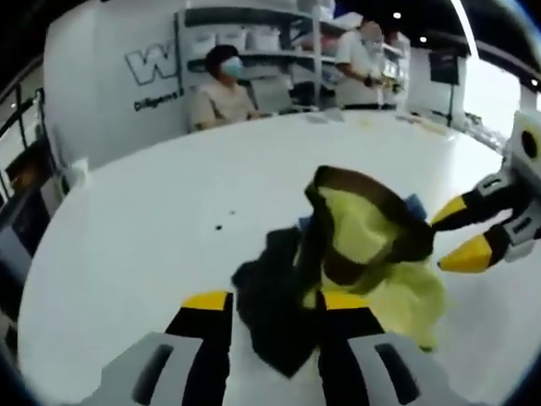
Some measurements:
<question>Measure how much further back the white table at (x=159, y=214) is relative to the garment at (x=343, y=260).</question>
<answer>7.0 in</answer>
<question>Which is more close to camera, the spot at (x=221, y=114) or the spot at (x=205, y=142)?</question>
<answer>the spot at (x=205, y=142)</answer>
<question>The spot at (x=439, y=189) closer than 8 in to the lens? (yes/no)</question>
<answer>no</answer>
<question>Depth check: is the spot at (x=157, y=206) in front of the spot at (x=264, y=271) from the camera's point of view? (yes/no)</question>
<answer>no</answer>
<question>distance camera the spot at (x=257, y=139)</question>
<answer>22.5 in</answer>
<question>what's the real distance the white table at (x=159, y=214) to the garment at (x=343, y=260)</question>
<answer>11.5 in</answer>
